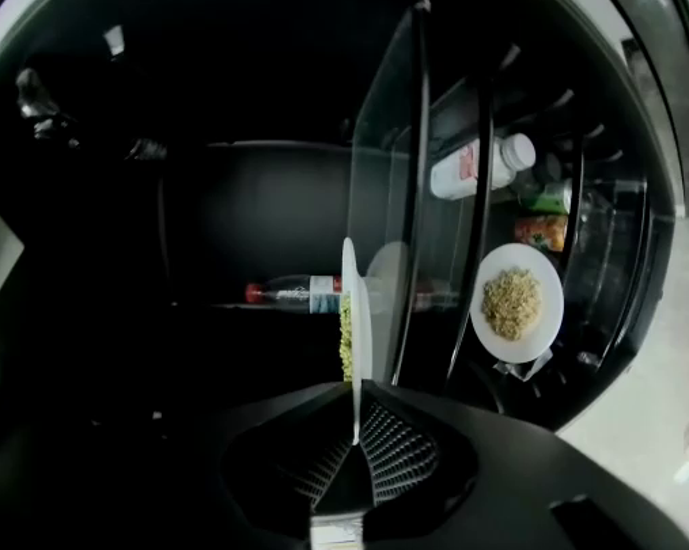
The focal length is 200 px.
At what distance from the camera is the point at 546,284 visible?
16.4 cm

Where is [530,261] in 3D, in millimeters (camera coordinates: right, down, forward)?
(214, -17, 185)

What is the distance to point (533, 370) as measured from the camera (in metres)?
0.183

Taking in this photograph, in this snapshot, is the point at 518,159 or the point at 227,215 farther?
the point at 227,215

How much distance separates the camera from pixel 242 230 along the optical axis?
32.0cm

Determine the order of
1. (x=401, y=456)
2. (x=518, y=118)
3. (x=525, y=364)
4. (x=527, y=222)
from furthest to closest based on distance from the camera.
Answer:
(x=527, y=222) > (x=525, y=364) > (x=518, y=118) > (x=401, y=456)

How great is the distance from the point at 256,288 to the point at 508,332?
0.368 m

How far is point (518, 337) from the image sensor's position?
0.196 m

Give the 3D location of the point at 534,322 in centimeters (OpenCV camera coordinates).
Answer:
(21.7, 5.4, 17.7)

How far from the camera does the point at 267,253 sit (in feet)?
1.093

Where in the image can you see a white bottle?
(470, 166)

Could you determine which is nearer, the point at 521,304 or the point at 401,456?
the point at 401,456

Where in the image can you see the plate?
(348, 299)

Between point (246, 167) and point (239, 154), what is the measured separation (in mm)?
26

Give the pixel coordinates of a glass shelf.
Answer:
[392, 190]

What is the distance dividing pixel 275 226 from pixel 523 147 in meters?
0.356

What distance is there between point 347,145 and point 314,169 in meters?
0.065

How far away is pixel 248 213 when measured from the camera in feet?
1.031

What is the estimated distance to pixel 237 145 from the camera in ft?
0.923

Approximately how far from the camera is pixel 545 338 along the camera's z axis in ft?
0.526
